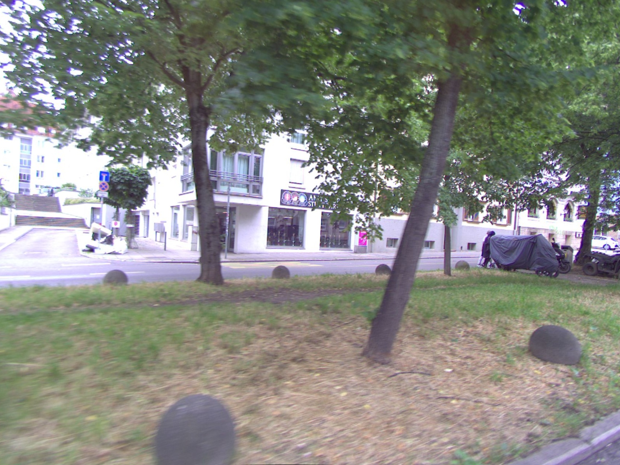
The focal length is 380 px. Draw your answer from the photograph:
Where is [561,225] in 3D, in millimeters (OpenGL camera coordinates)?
(23591, 616, -37274)

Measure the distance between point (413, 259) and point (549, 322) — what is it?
3.11m

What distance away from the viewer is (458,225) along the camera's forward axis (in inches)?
1128

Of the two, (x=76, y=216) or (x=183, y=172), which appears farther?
(x=76, y=216)

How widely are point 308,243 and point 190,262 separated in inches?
345

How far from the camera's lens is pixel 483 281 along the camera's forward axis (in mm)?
10295

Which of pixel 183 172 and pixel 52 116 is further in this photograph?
pixel 183 172

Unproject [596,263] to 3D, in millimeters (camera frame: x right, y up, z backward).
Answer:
(10810, -1120, -15093)

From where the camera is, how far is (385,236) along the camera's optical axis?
25.5 m

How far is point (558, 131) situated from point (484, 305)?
8.86ft

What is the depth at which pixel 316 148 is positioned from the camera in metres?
8.61

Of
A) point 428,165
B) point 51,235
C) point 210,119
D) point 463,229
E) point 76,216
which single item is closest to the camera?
point 210,119

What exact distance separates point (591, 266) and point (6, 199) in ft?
132

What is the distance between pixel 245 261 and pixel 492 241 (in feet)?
31.3

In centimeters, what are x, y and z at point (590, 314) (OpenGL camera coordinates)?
(443, -125, -631)

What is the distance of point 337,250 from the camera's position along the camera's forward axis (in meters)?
21.8

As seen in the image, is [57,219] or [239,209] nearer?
[239,209]

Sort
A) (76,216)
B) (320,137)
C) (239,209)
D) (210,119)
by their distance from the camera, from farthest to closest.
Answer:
(76,216), (239,209), (320,137), (210,119)

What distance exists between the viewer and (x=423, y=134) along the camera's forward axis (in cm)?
376

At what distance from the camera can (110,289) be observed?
249 inches

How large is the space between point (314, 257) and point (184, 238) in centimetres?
804

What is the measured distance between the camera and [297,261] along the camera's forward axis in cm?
1585

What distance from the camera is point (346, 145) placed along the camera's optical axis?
8835 millimetres
